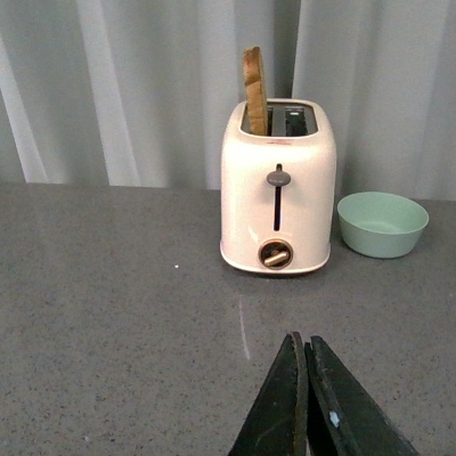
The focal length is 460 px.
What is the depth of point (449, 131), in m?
0.707
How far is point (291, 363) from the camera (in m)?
0.086
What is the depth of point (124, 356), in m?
0.437
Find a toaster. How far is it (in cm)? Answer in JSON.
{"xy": [278, 174], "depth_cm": 45.1}
